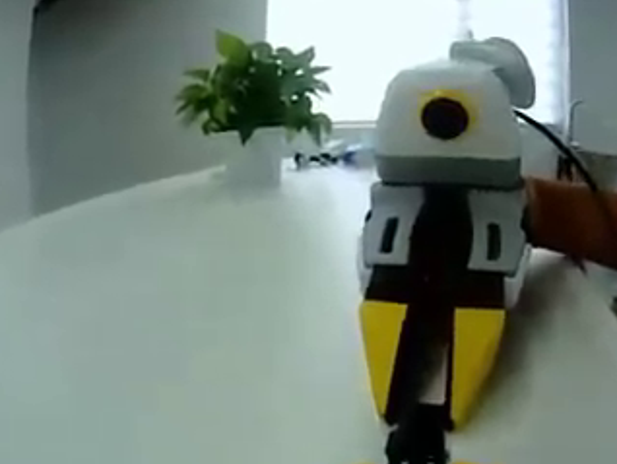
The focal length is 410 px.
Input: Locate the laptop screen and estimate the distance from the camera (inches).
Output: I'd need a view that shows the laptop screen, and this one doesn't.
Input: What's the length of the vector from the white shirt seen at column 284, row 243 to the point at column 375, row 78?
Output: I can't spot any white shirt.
